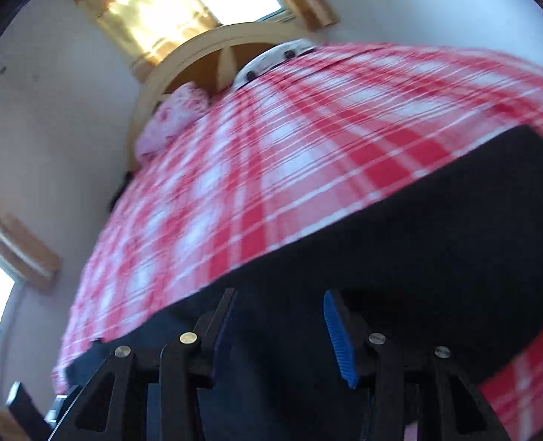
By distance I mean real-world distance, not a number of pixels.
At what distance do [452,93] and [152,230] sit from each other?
21.65 inches

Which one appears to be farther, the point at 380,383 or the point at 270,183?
the point at 270,183

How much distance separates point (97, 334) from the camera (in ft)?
1.029

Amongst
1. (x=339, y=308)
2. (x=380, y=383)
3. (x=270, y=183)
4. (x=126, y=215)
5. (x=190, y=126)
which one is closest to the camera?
(x=380, y=383)

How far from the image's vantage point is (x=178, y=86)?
136.9 centimetres

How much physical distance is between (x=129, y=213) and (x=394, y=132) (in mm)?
727

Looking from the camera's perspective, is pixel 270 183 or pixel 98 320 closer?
pixel 270 183

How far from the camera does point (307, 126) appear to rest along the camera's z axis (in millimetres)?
334

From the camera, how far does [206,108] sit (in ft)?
3.990

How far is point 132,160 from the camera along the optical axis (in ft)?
5.371

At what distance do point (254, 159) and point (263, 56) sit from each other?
115.5cm

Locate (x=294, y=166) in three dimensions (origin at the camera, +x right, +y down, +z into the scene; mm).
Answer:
(26, -61, 256)

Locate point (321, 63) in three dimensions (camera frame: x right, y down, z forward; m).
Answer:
(0.171, -0.566, 0.667)

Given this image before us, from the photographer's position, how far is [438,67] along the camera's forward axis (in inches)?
10.31

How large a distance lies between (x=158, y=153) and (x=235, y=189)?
1.104 meters

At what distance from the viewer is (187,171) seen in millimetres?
548

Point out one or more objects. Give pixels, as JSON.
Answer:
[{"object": "pants", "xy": [408, 275]}]

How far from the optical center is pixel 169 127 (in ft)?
3.640
